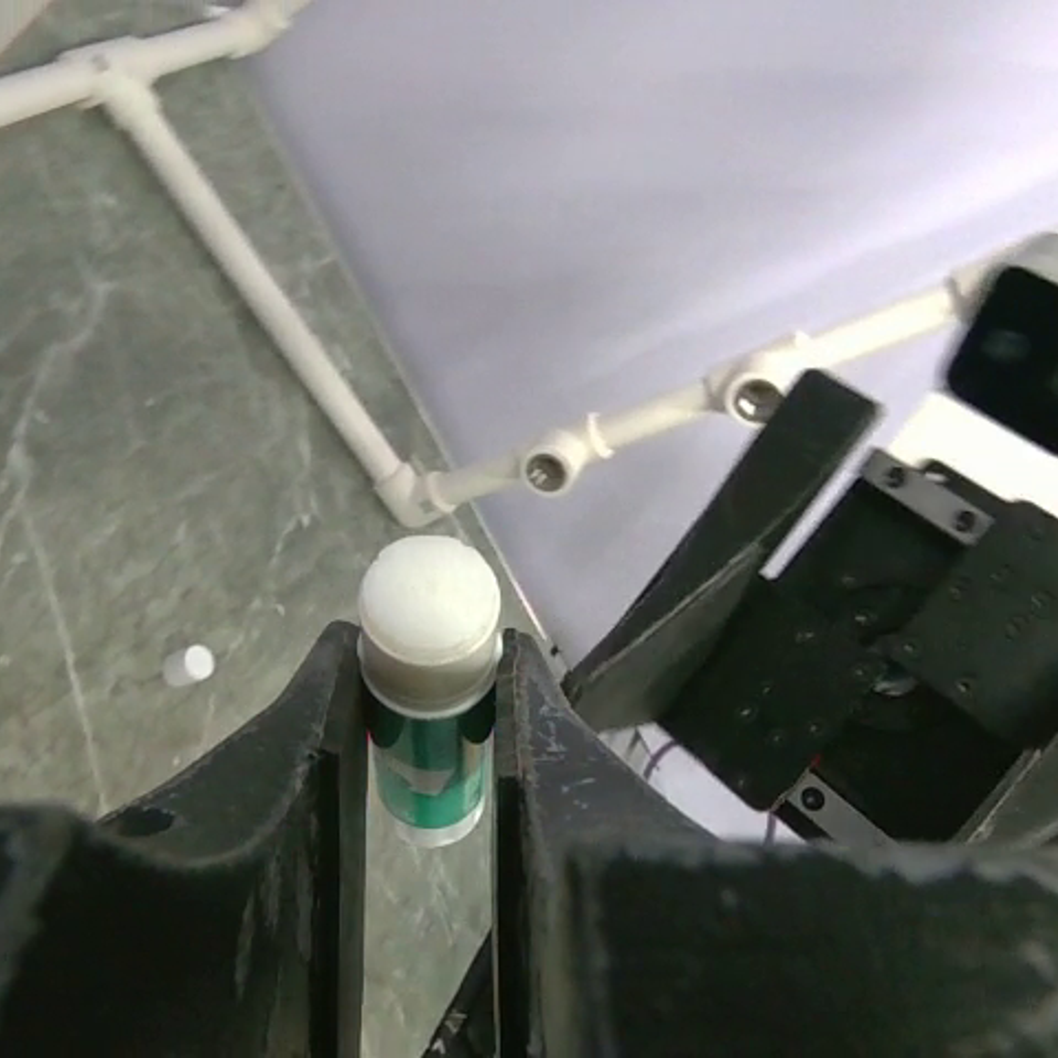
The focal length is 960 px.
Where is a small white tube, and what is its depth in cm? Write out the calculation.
Location: (131, 100)
Opposite edges: (109, 72), (397, 476)
Size in the image = sqrt((397 - 109)^2 + (476 - 72)^2) = 496 px
True size: about 33.1 cm
Depth = focal length * true size / size in the image = 960 * 33.1 / 496 = 64.1 cm
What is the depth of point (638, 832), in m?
0.074
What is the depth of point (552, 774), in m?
0.089
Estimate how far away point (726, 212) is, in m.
0.720
